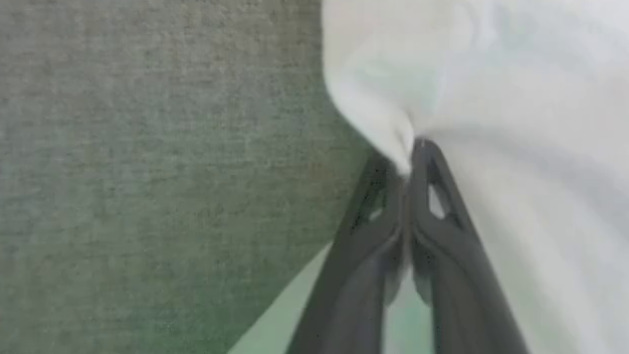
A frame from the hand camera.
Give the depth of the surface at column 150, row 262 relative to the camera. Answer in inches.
About 3.5 in.
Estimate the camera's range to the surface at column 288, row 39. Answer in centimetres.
About 8.2 cm.
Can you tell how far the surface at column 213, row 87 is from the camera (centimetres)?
About 8.4 cm.
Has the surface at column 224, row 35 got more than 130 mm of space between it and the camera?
No.
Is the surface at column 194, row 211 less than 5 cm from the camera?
No.
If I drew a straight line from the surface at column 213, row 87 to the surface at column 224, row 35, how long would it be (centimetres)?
About 0.9 cm.
